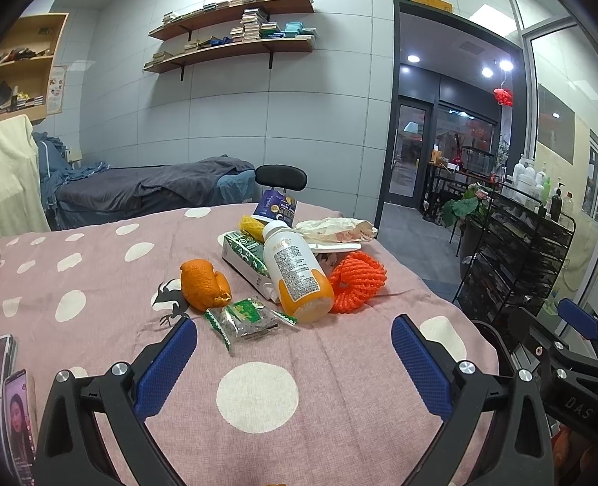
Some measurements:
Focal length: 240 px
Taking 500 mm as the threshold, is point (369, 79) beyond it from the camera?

yep

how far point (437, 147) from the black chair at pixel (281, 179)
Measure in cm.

About 382.0 cm.

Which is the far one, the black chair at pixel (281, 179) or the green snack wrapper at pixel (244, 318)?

The black chair is further.

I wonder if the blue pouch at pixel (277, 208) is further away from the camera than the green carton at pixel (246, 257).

yep

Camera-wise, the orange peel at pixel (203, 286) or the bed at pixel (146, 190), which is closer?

The nearer one is the orange peel.

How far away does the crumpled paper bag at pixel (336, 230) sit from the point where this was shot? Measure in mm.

Roughly 387 mm.

